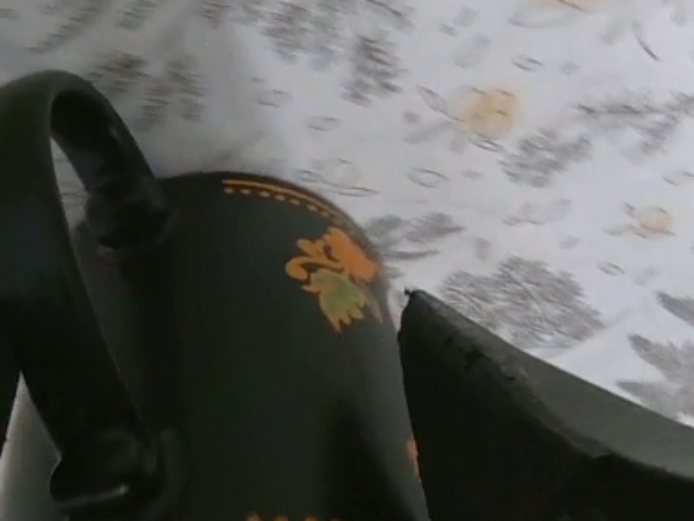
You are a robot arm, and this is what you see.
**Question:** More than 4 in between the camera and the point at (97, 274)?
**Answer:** yes

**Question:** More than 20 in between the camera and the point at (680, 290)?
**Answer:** no

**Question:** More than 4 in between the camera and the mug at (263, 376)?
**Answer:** yes

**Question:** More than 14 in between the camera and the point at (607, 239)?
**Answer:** no

